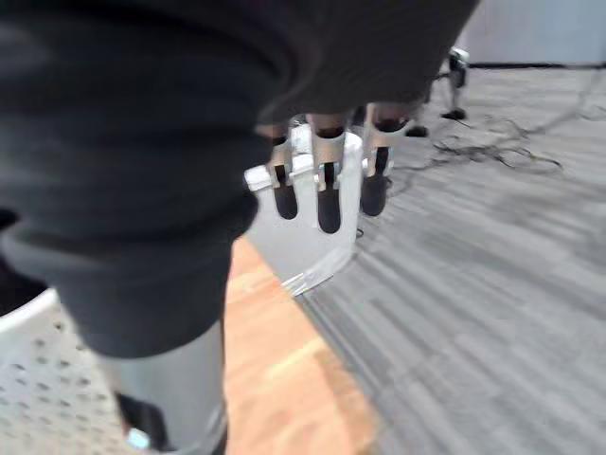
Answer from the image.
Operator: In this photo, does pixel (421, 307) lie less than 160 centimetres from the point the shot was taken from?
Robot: Yep
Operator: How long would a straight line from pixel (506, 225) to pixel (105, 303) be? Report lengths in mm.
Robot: My estimate is 1394 millimetres.
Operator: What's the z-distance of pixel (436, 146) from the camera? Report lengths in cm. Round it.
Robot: I'd estimate 176 centimetres.
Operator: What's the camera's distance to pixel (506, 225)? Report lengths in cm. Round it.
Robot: It's about 115 centimetres away.
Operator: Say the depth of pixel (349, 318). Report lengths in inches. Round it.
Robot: It's roughly 38 inches from the lens.
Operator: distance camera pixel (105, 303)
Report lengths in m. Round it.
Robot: I'd say 0.06 metres.
